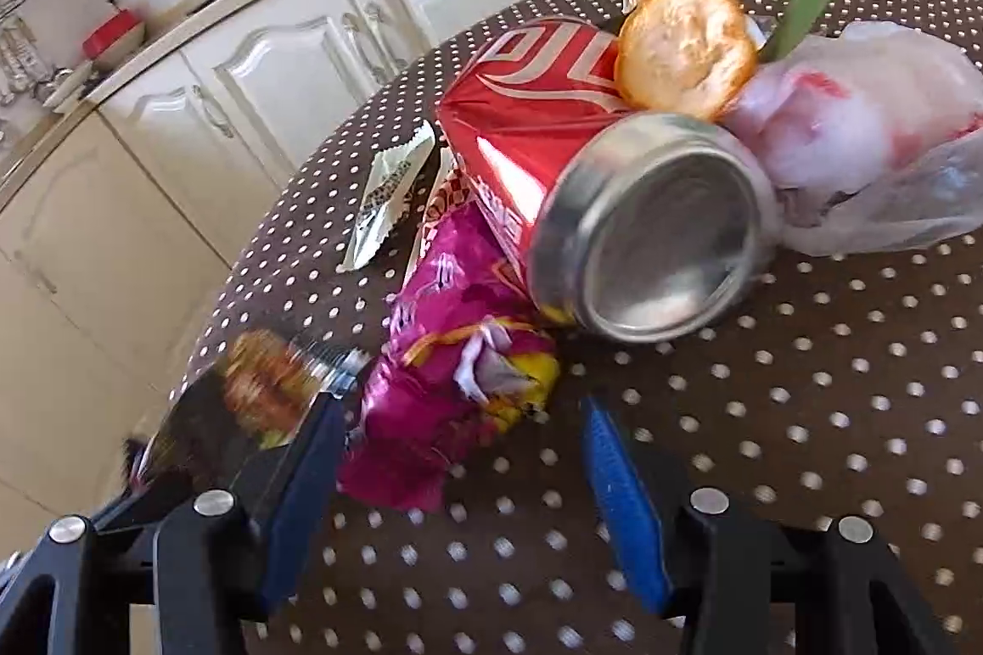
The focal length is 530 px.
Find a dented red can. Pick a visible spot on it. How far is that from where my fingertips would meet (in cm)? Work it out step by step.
Where the fingertips would meet: pixel (467, 412), depth ≈ 12.9 cm
Dented red can: pixel (595, 187), depth ≈ 9.6 cm
Ahead = object depth − fingertip depth = 9.6 − 12.9 = -3.3 cm
Right of the fingertips ≈ 2.4 cm
Down from the fingertips ≈ -5.2 cm
Straight-line distance = √(ahead² + right² + down²) = √((-3.3)² + 2.4² + (-5.2)²) = 6.6 cm
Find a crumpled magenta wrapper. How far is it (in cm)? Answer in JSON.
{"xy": [451, 391], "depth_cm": 11.4}
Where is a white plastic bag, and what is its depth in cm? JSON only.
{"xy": [892, 162], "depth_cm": 9.8}
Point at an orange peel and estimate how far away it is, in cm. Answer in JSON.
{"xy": [684, 56], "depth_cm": 12.9}
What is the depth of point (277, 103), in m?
0.929
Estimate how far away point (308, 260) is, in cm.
22.6
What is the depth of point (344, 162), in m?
0.276
